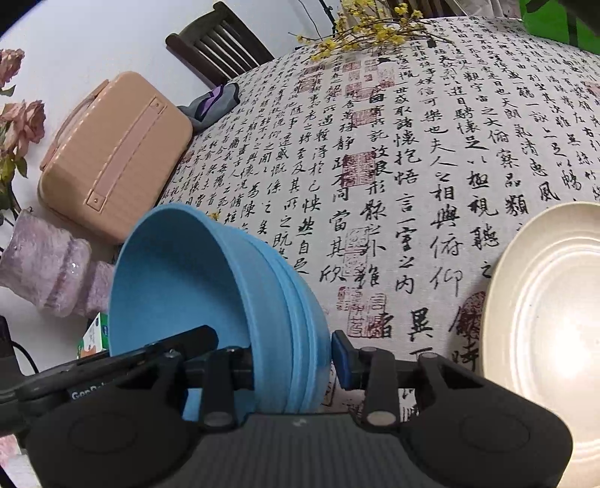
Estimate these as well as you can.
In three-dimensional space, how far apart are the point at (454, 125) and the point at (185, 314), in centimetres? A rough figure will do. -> Close to 33 centimetres.
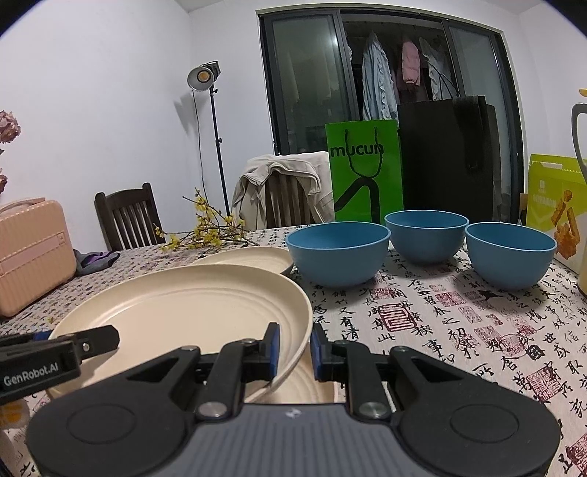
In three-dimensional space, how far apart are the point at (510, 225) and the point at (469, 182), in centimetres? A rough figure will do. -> Close to 23 centimetres.
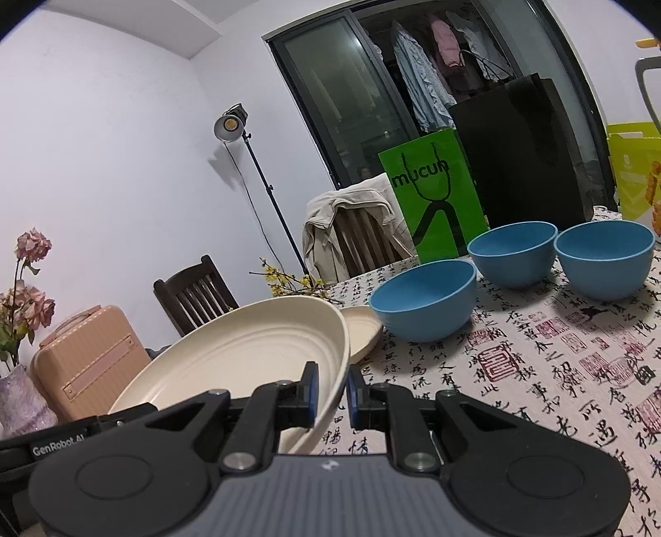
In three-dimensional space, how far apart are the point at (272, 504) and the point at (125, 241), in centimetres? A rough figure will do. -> Close to 122 centimetres.
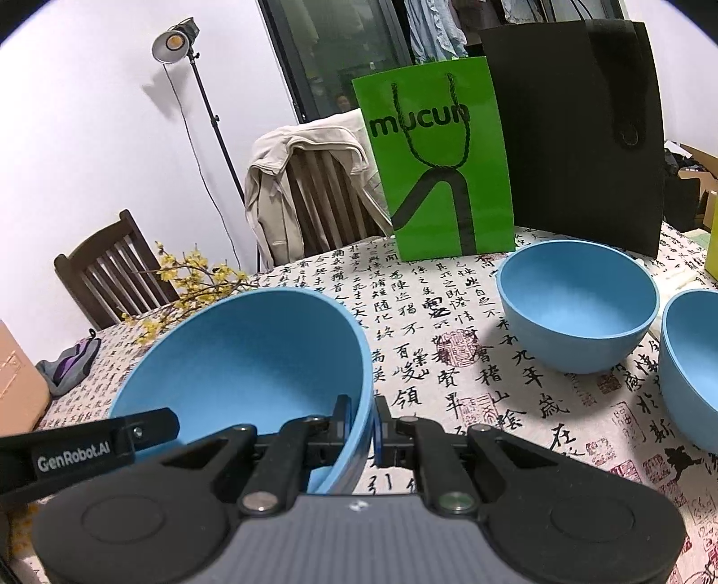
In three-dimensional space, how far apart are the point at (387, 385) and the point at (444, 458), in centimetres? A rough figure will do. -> Close to 24 centimetres.
